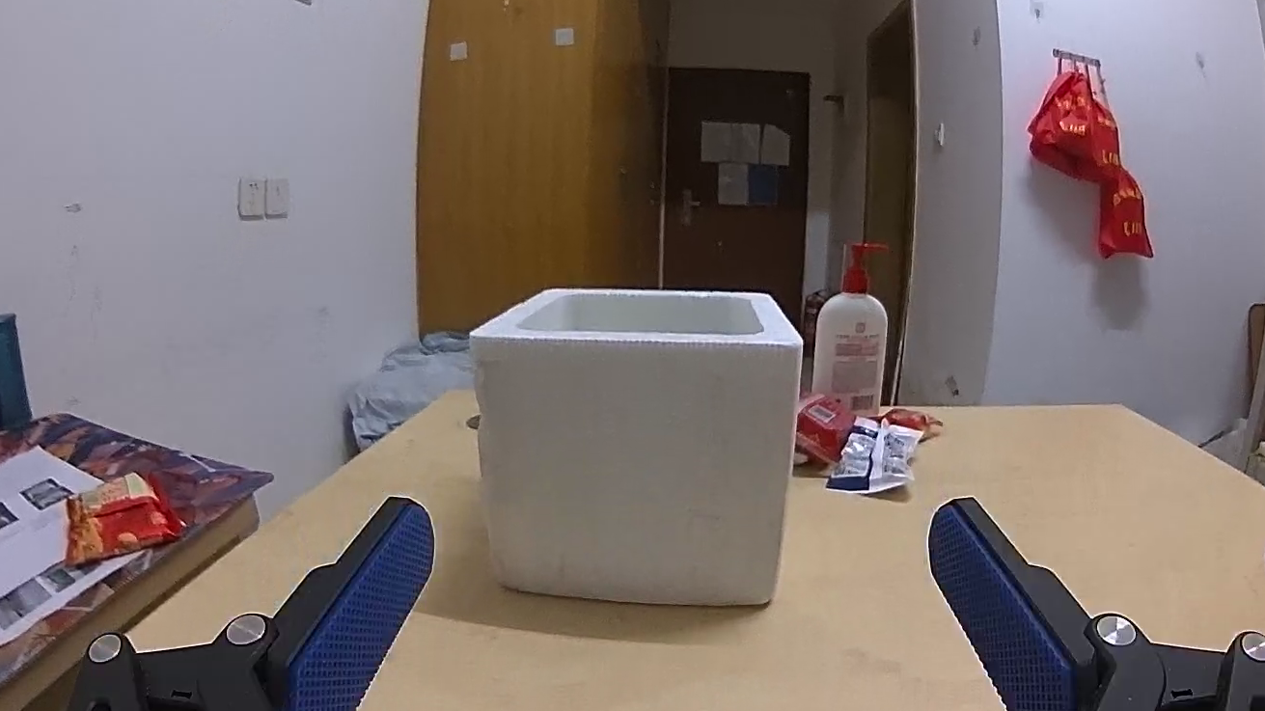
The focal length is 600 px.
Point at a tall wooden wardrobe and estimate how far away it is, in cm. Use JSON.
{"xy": [532, 64], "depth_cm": 170.4}
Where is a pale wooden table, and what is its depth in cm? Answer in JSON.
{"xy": [869, 671], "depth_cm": 26.2}
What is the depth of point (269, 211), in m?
1.080
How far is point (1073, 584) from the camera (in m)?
0.311
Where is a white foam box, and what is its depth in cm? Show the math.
Position in the image: (638, 459)
Endpoints: (477, 441), (794, 452)
Size in the image = √((794 - 477)² + (452 - 441)²) = 317 px
Actual size ≈ 17.0 cm
Distance from the camera = focal length × actual size / size in the image = 600 × 17.0 / 317 = 32.2 cm
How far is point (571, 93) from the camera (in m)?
1.717
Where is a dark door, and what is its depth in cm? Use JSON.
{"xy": [739, 179], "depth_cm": 420.8}
